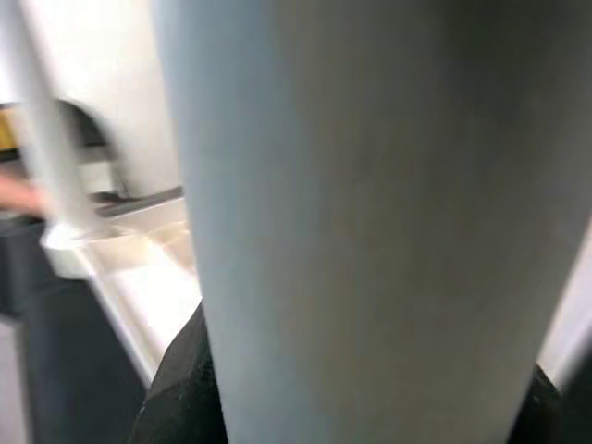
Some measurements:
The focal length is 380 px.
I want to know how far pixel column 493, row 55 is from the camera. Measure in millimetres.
38
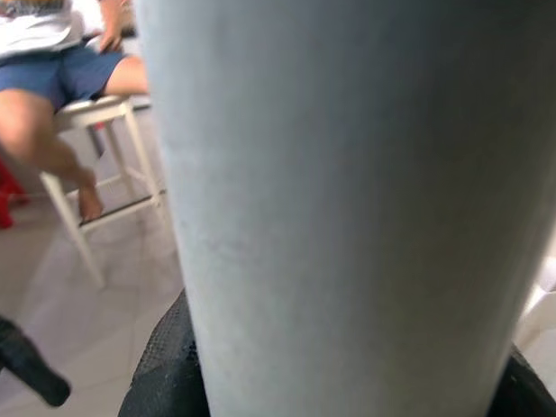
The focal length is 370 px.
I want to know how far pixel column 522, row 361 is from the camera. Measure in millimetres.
66
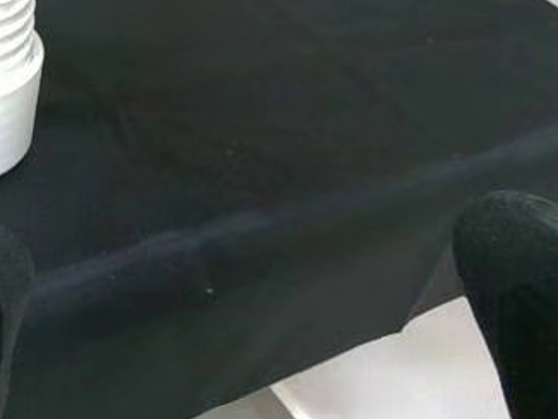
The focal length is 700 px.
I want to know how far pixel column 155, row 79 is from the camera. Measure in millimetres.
324
